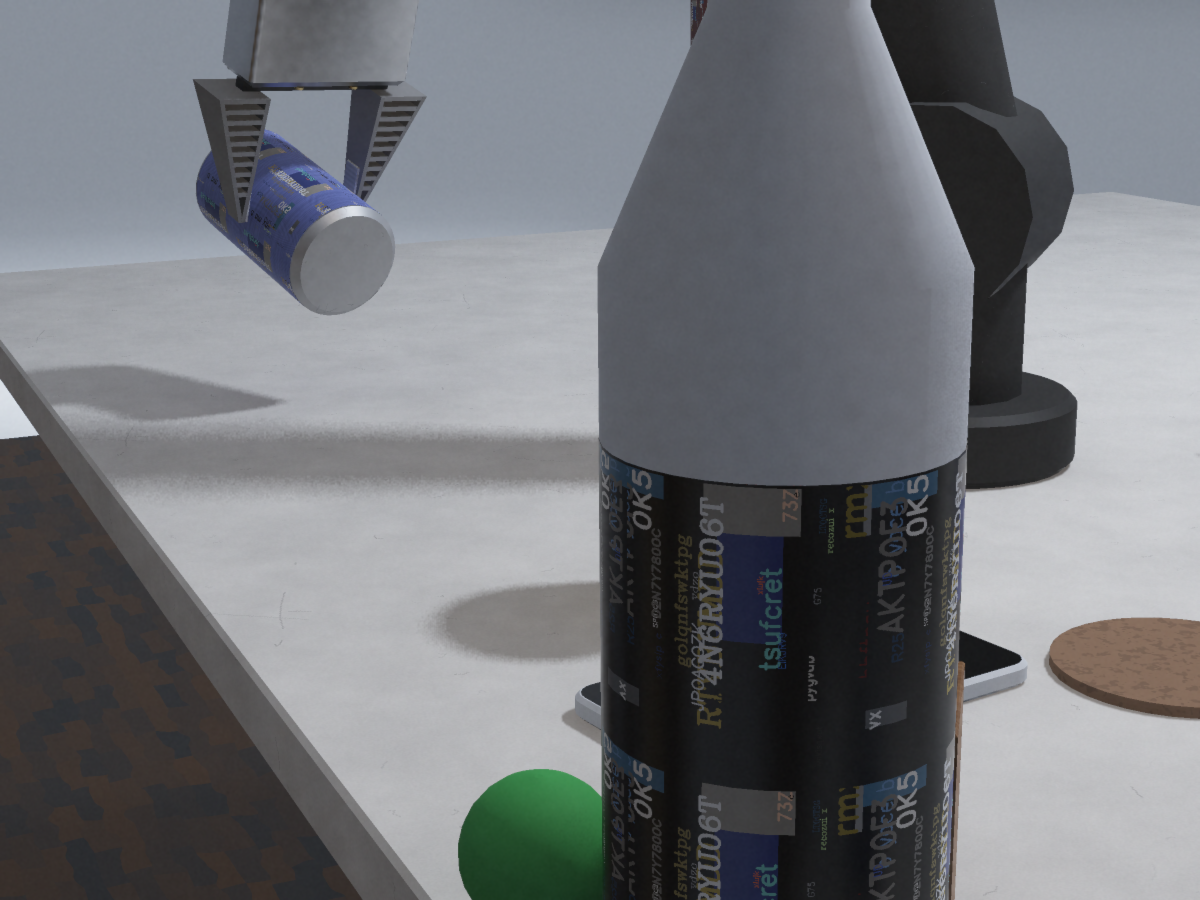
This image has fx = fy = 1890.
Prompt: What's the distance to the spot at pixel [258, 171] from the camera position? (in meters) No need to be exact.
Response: 1.06 m

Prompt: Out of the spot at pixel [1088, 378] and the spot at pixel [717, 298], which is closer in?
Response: the spot at pixel [717, 298]

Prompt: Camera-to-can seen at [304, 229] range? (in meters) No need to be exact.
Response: 1.02 m

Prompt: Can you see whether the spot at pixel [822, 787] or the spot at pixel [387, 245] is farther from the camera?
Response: the spot at pixel [387, 245]

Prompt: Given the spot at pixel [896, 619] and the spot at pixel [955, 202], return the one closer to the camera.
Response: the spot at pixel [896, 619]

